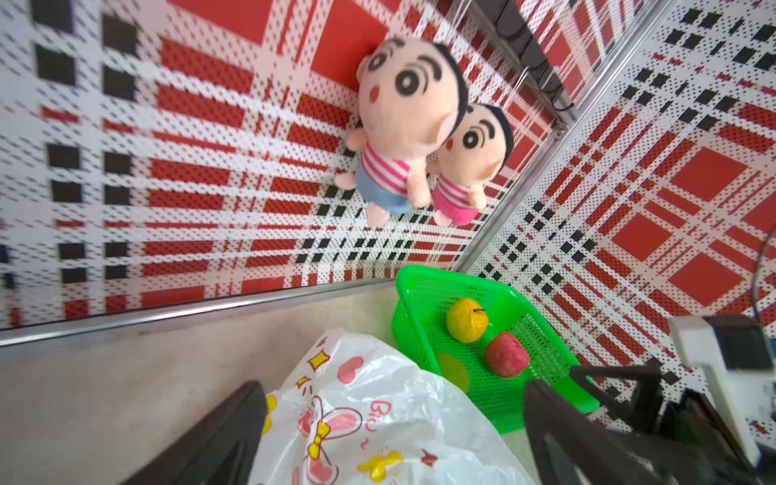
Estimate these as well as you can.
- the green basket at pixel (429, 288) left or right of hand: Right.
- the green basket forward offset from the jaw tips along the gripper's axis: 14.8 inches.
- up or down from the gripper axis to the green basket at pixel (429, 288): Down.
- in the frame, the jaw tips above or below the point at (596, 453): Above.
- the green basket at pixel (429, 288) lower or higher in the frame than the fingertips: Higher.
